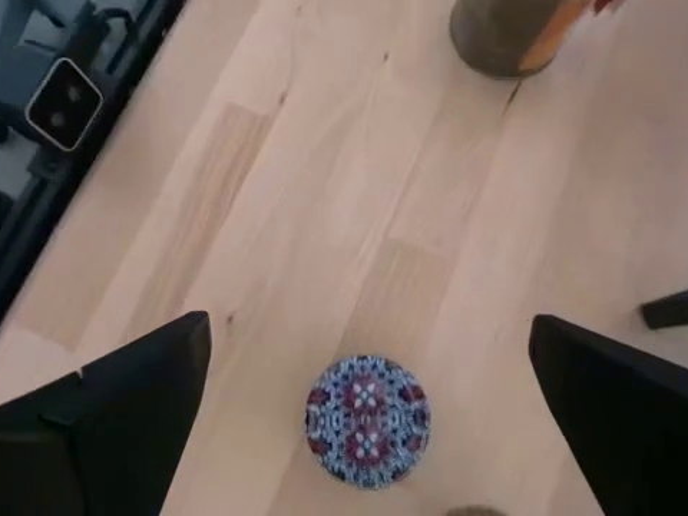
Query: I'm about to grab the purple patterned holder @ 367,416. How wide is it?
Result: About 6.1 cm.
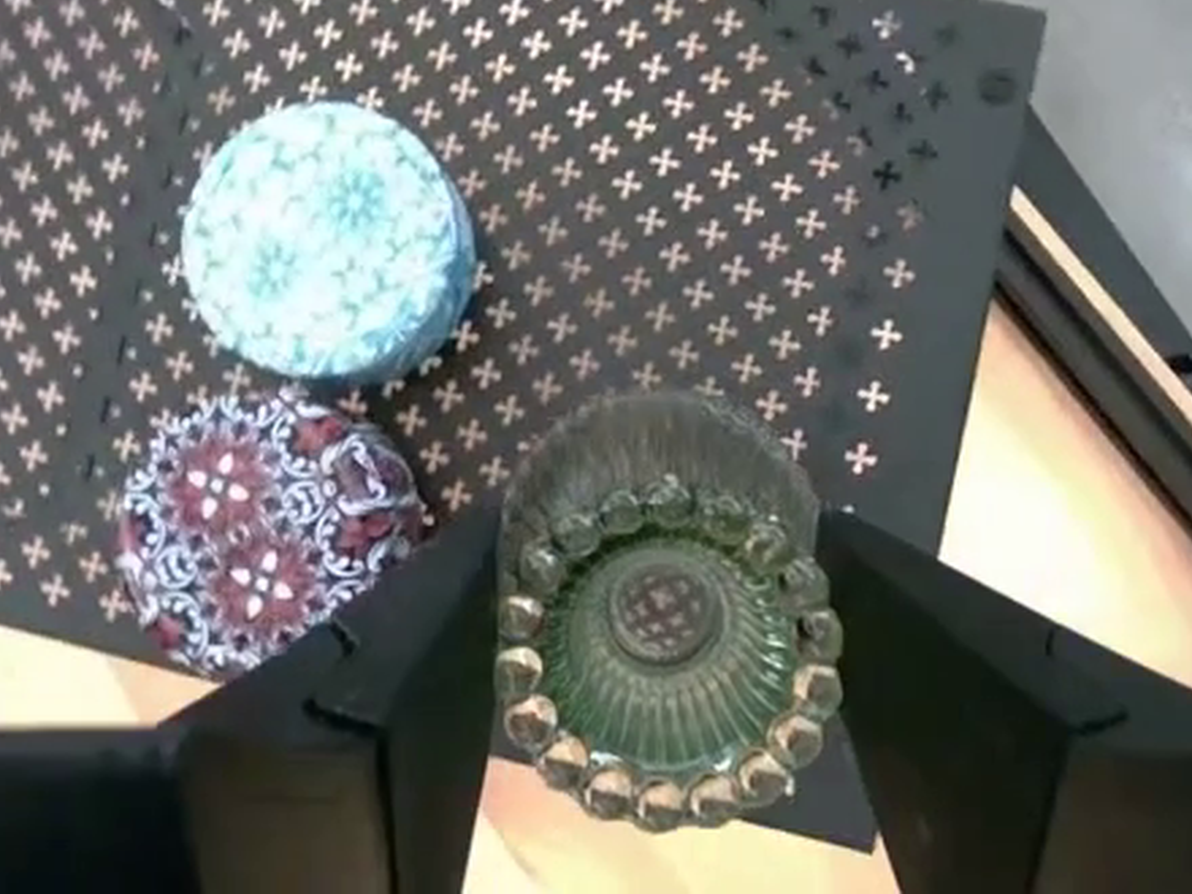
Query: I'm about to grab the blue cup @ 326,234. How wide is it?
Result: About 6.4 cm.
